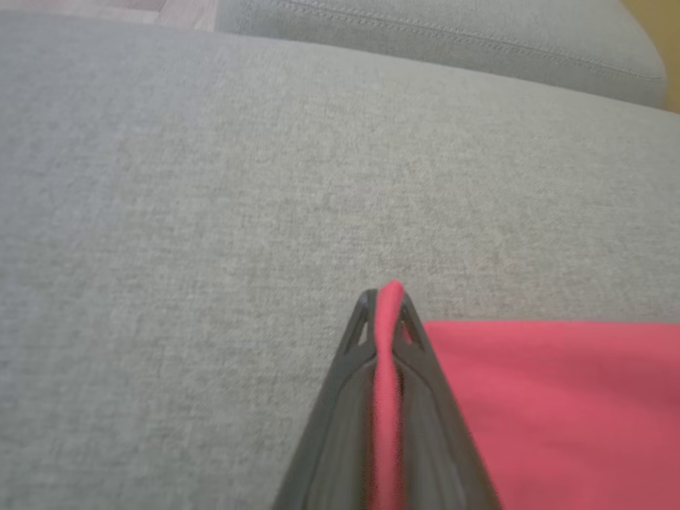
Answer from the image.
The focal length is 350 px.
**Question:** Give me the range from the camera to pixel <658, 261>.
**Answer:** About 5.3in

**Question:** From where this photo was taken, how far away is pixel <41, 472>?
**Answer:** About 3.3in

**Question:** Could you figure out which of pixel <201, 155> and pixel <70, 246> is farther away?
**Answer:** Pixel <201, 155>

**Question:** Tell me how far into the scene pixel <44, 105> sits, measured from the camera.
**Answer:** About 6.2in

